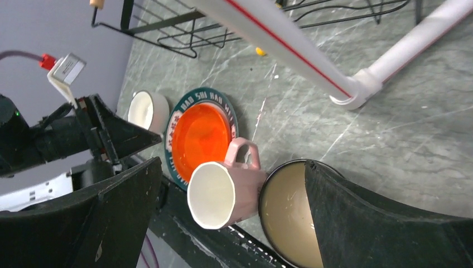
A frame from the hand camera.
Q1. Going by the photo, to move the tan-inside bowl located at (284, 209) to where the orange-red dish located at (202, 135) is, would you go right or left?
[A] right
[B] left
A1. B

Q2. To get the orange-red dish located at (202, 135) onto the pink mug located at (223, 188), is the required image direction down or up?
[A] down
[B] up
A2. A

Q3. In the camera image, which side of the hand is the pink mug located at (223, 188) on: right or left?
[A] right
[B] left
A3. B

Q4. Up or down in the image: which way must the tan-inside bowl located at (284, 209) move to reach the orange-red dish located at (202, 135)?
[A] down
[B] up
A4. B

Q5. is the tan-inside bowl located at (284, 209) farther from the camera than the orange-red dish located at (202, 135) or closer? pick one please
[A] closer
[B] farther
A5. A

